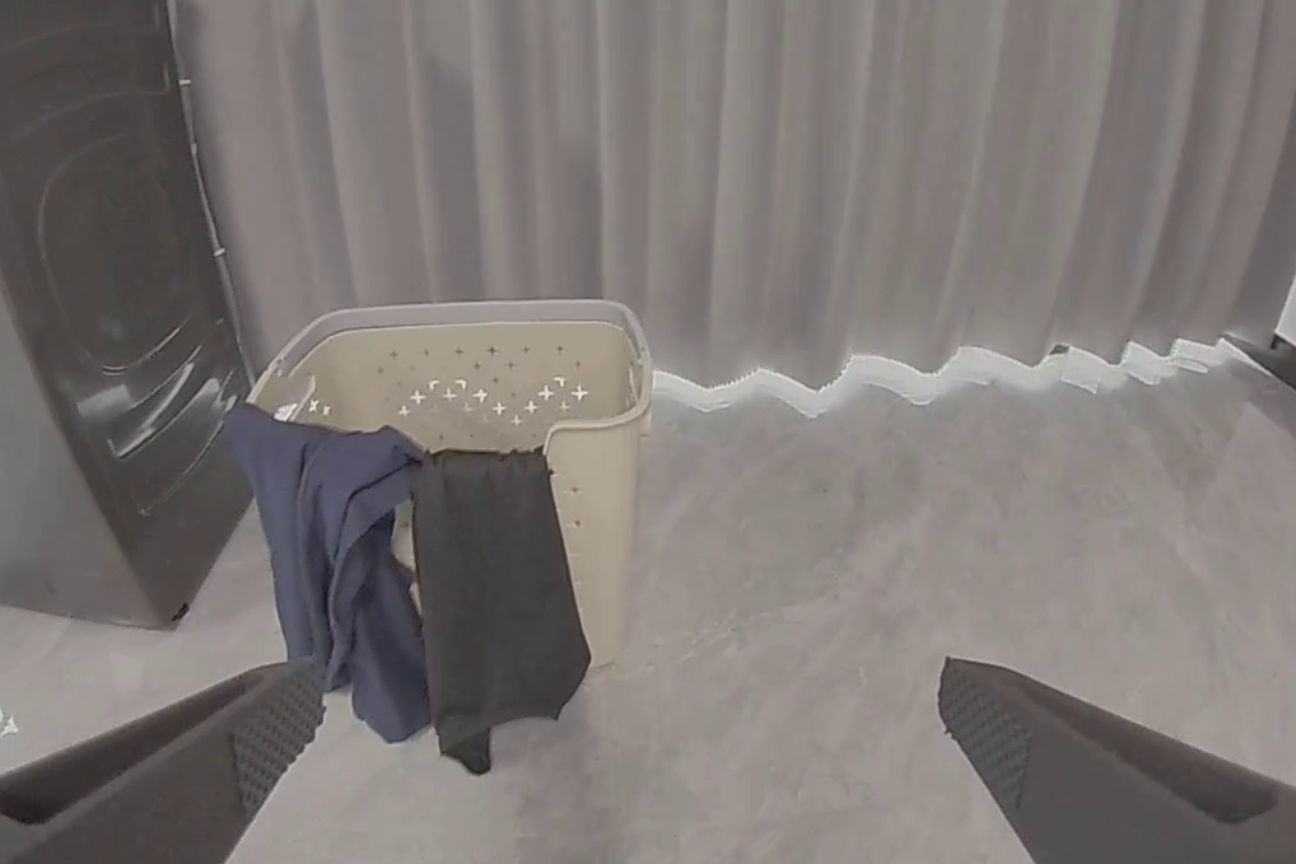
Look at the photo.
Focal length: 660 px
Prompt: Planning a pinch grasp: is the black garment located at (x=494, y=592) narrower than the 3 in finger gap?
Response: No.

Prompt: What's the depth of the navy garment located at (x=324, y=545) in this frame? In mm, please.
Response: 526 mm.

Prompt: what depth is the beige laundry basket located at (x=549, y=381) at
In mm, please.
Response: 789 mm.

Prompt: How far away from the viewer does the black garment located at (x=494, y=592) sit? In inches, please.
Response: 21.6 in.

